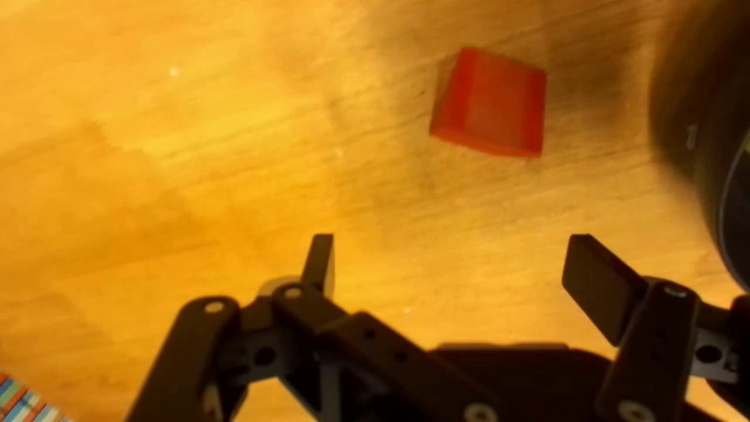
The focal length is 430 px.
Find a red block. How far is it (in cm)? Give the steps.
Pixel: (488, 118)
Edge pixels: (446, 90), (543, 119)
Size in the image = √((543 - 446)² + (119 - 90)²) = 101 px
Real size ≈ 4.3 cm
Depth = focal length · real size / size in the image = 430 · 4.3 / 101 = 18.3 cm
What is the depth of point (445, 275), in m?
0.274
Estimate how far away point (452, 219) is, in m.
0.247
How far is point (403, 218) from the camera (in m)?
0.249
